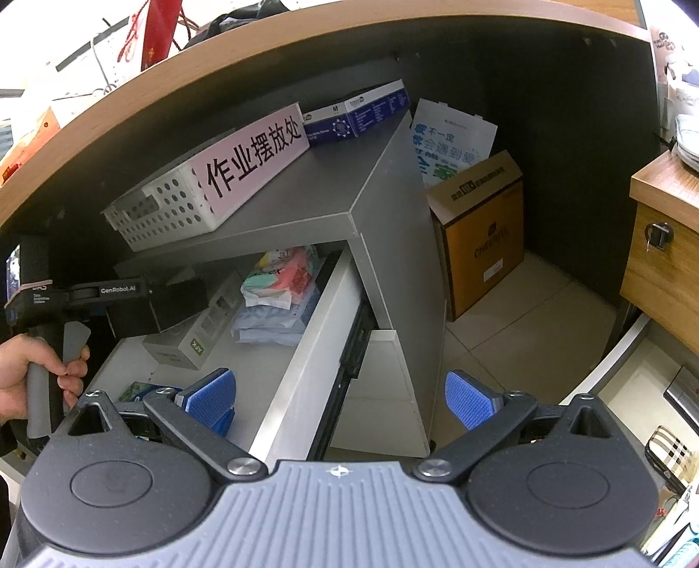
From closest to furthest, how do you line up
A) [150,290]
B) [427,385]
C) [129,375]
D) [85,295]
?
[85,295] → [150,290] → [129,375] → [427,385]

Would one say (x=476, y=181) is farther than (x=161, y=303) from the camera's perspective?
Yes

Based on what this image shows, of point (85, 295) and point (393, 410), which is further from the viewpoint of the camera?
point (393, 410)

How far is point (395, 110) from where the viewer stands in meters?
0.548

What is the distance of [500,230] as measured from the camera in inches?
34.04

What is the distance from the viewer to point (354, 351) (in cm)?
32.6

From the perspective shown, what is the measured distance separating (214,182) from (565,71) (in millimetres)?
809

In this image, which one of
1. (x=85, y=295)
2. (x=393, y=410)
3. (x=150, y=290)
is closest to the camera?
(x=85, y=295)

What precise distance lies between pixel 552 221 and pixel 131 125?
103.4cm

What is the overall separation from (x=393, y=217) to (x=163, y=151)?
615mm

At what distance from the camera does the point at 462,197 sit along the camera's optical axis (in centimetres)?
75.6

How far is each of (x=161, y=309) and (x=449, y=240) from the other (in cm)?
65.4

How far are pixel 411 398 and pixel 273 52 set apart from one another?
44.5cm

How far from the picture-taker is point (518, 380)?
698 millimetres

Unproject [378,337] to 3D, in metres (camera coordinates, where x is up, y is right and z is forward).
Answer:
(-0.049, 0.044, 0.374)

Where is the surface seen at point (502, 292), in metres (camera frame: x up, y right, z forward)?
(0.004, 0.509, 0.939)

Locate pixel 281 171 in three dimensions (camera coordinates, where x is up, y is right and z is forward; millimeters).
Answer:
(176, -84, 438)

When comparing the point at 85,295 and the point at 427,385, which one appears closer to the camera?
the point at 85,295

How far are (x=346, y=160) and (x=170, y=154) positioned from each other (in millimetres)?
541

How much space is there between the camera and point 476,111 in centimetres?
84.2

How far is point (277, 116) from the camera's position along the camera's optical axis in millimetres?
416

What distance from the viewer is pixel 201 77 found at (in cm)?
16.7

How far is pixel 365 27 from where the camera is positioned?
187mm
